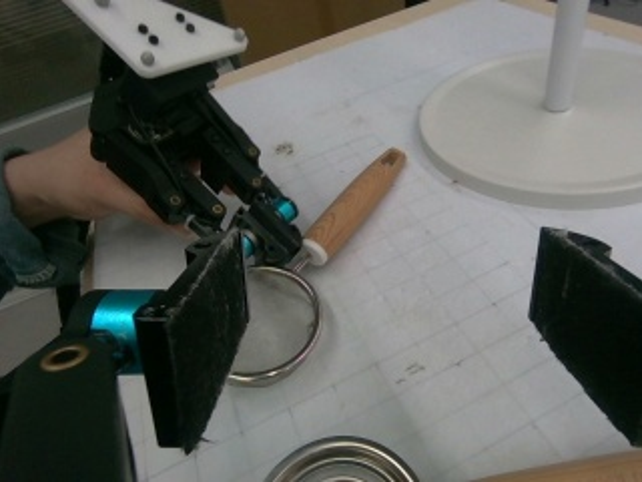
Tell me the distance between the camera and the spot at 458,141. Report lengths in inches. Tell me briefly.
Looks like 12.6 in.
depth from camera for the spot at 606,109
Report lengths in inches. Tell me briefly.
Around 12.0 in.
distance from the spot at 352,237 to the spot at 15,185? Report lengths in inches. Tell me briefly.
About 8.6 in.
Can you tell how far the spot at 273,97 is from the camera? Report lengths in inches. Tell me briefly.
18.4 in, roughly.
Verify: the spot at 396,137 has smaller depth from the camera than the spot at 15,185. Answer yes or no.
No
If you stretched a string from the spot at 606,109 straight to the spot at 458,141, how long would it be? Report lengths in inches. Tell me briefly.
I'd say 4.3 in.
What depth does the camera see the spot at 352,237 at? Report lengths in inches. Tell me briefly.
About 11.3 in.
